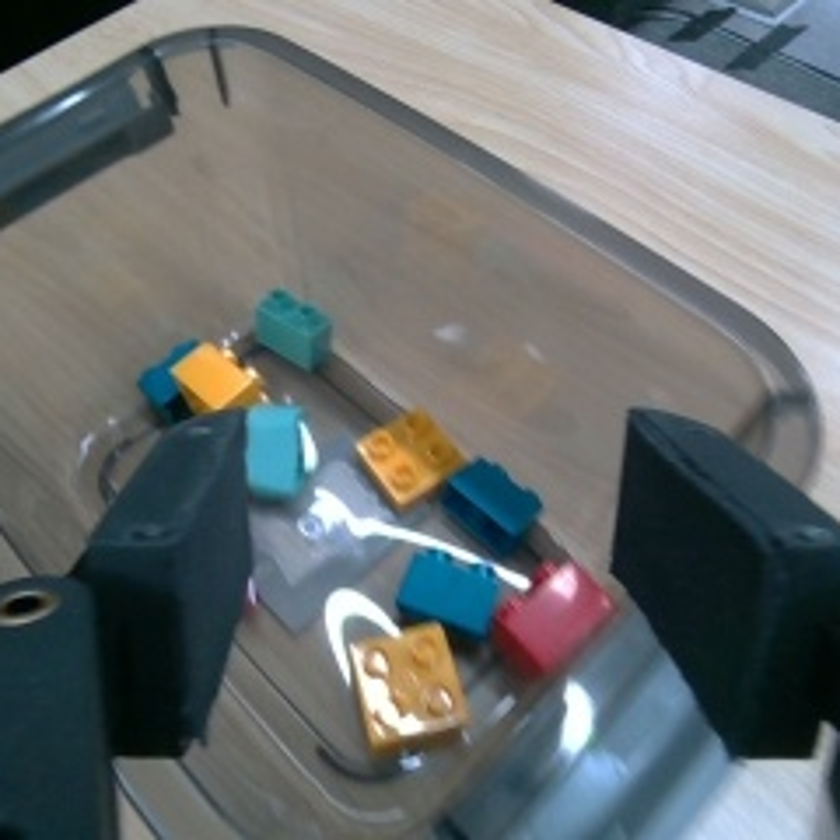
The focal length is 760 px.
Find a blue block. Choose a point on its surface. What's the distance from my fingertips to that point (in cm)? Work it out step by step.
Where the fingertips would meet: pixel (432, 464), depth ~ 11.2 cm
Blue block: pixel (491, 505), depth ~ 27.5 cm
Ahead = object depth - fingertip depth = 27.5 - 11.2 = 16.3 cm
Right of the fingertips ~ 3.4 cm
Down from the fingertips ~ 2.5 cm
Distance = sqrt(ahead**2 + right**2 + down**2) = sqrt(16.3**2 + 3.4**2 + 2.5**2) = 16.8 cm
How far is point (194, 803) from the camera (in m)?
0.13
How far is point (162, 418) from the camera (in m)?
0.32
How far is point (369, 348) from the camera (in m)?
0.33
